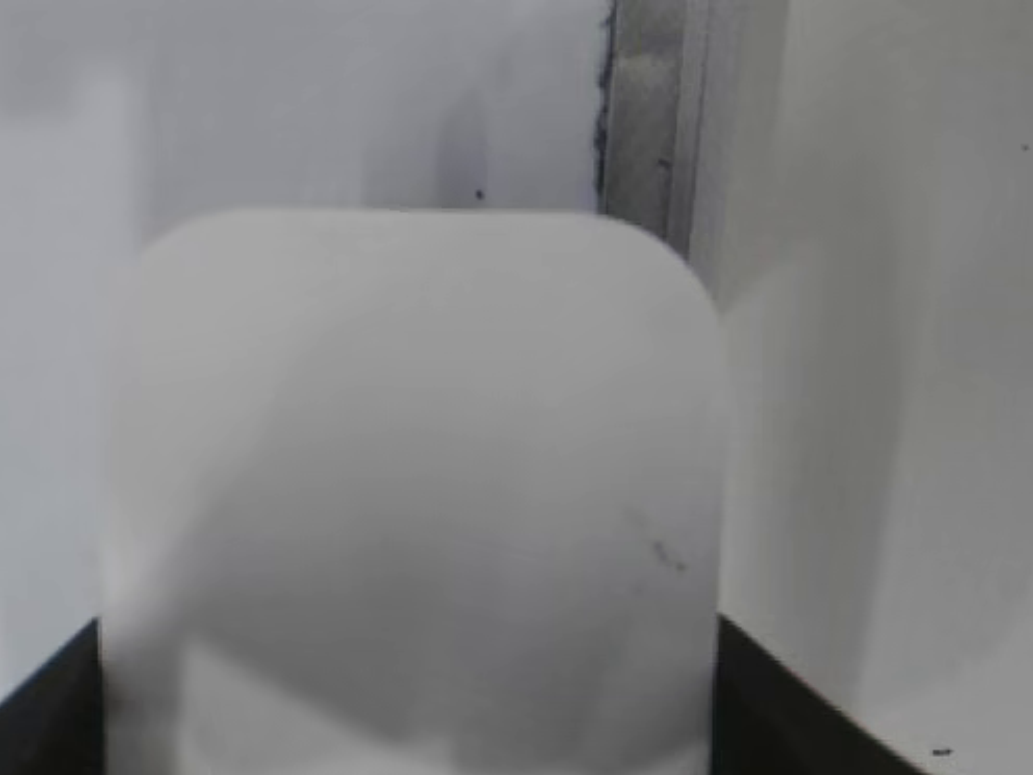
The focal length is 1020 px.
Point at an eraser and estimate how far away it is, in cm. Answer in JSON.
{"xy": [411, 521], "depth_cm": 9.8}
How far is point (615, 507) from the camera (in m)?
0.098
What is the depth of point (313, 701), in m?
0.100
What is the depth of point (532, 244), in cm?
9.7
